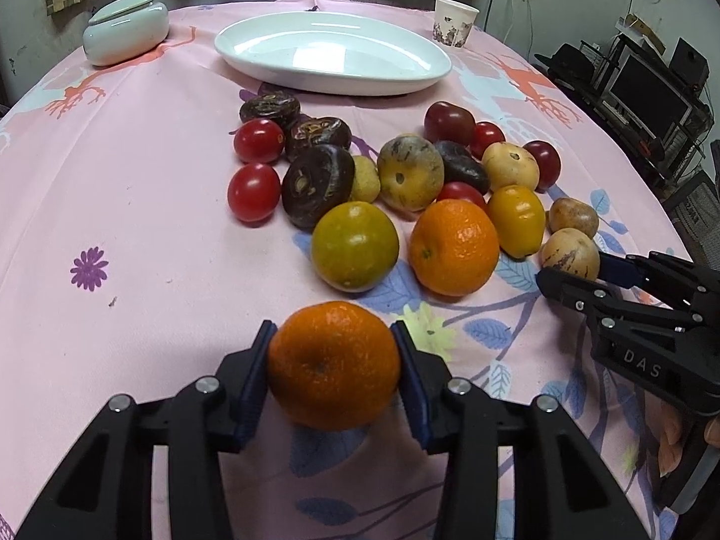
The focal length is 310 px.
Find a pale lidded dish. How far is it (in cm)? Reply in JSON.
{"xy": [126, 30], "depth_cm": 25.7}
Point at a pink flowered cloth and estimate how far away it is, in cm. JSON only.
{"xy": [108, 212], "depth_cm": 15.0}
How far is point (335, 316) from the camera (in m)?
0.095
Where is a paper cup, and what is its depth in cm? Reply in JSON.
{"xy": [454, 23], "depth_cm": 34.0}
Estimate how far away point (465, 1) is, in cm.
79.0
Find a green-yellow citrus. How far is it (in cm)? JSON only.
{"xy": [355, 246], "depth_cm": 11.9}
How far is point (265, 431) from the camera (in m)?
0.100
